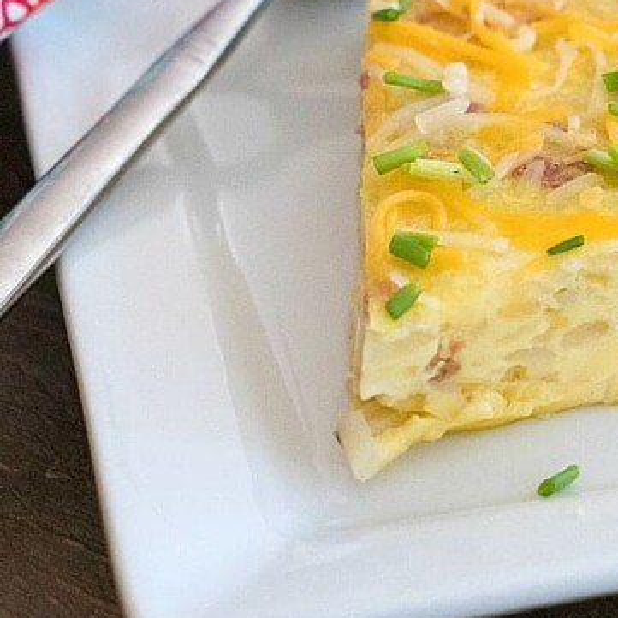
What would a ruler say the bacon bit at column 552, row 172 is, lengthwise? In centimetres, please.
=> ~1.3 cm
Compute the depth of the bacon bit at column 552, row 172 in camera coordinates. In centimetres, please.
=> ~39.2 cm
